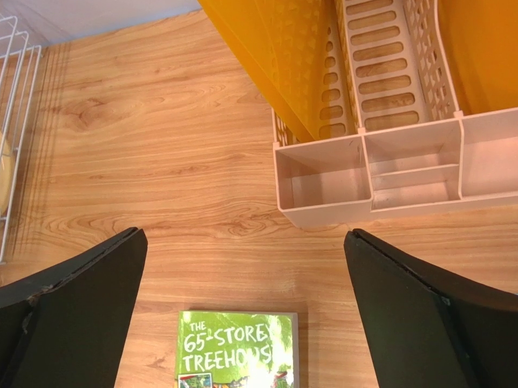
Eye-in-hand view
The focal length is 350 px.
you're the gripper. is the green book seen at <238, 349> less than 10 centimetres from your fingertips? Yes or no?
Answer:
no
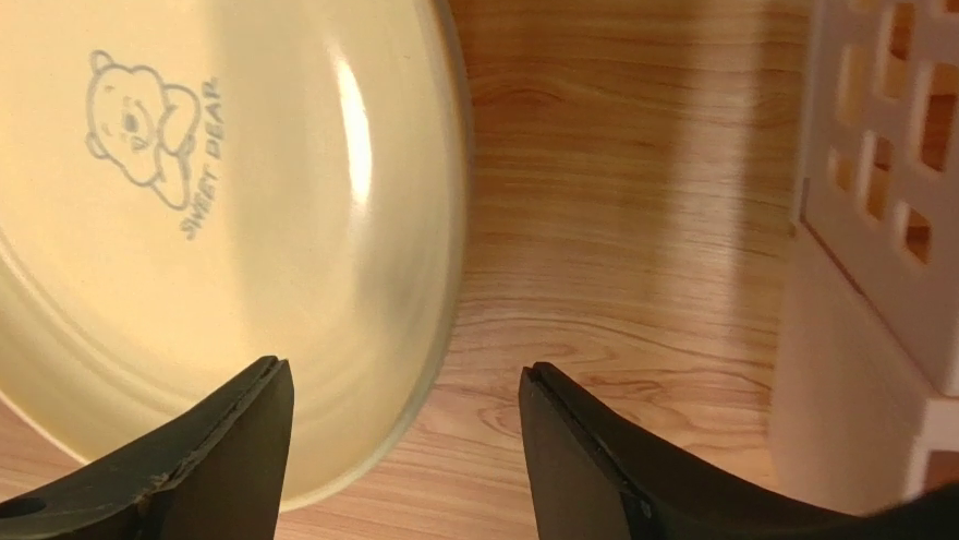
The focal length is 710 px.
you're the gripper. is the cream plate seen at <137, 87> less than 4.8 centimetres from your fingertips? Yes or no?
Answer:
no
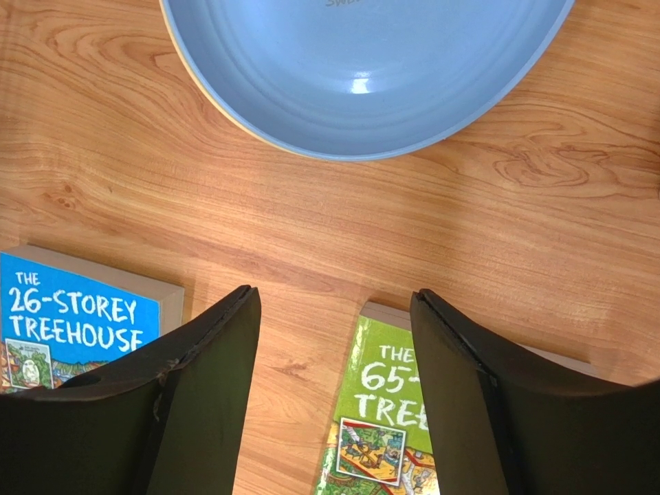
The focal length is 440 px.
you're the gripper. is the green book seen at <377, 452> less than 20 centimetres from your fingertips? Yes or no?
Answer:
yes
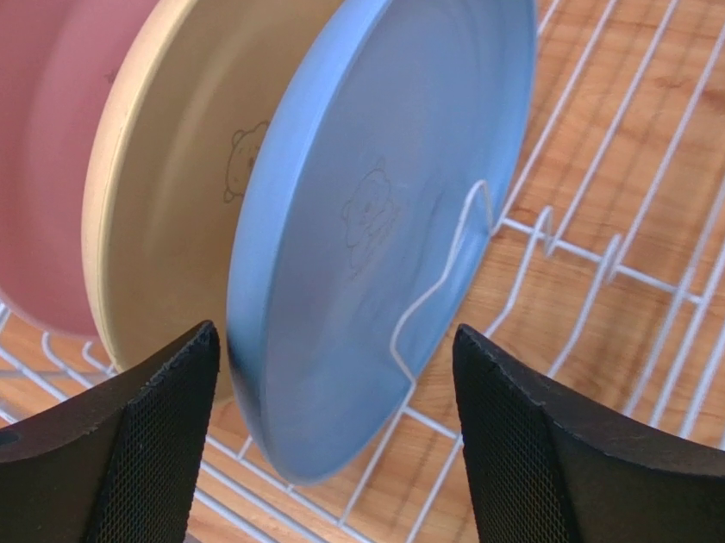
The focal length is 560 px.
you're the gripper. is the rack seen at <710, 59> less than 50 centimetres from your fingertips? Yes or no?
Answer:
yes
